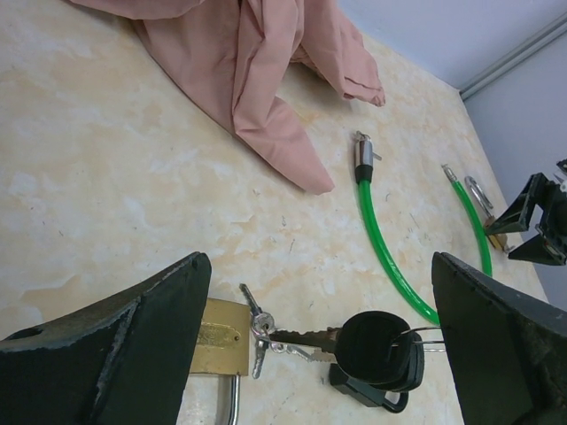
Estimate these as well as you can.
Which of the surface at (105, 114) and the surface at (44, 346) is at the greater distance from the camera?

the surface at (105, 114)

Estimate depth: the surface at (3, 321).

8.6in

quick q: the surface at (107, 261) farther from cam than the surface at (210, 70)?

no

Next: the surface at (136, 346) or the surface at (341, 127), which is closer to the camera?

the surface at (136, 346)

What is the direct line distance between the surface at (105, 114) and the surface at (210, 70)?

3.9in

